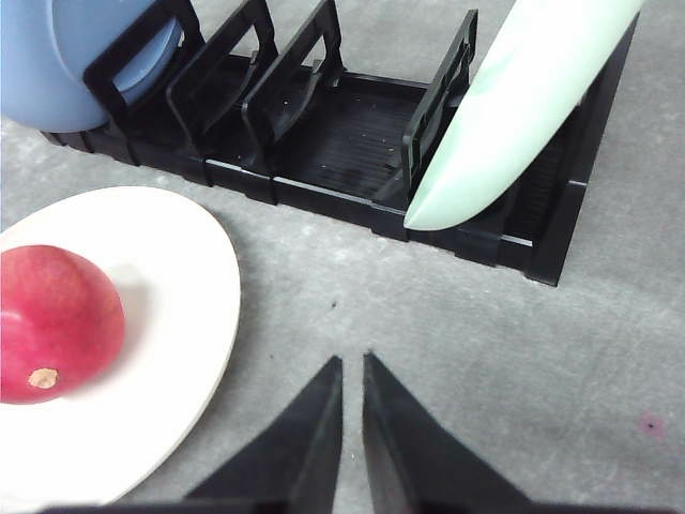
(1) How far is the pomegranate @ (52, 337) from me, looking through this camera? Report lengths in mm. Return JSON.
Solution: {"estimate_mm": 221}
(2) What distance separates point (67, 484) from the camera? Report lengths in mm. Return JSON.
Solution: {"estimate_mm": 234}
(3) Which is the more faraway one, point (231, 256) or point (648, 62)? Return JSON.
Solution: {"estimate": "point (648, 62)"}
(4) Checking: how far is the white plate @ (194, 278) from my camera right now? Report lengths in mm. Return JSON.
Solution: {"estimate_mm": 293}
(5) Find out if point (314, 109) is farther than 710 millimetres from the camera
Return JSON.
Solution: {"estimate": false}
(6) Find out if point (318, 285) is farther than 100 millimetres from the camera
Return JSON.
Solution: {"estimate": true}
(7) Give me the depth of point (651, 444). Report lengths in mm. Return JSON.
Solution: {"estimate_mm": 204}
(8) distance camera point (659, 374)
Report lengths in mm. Return JSON.
Solution: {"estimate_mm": 219}
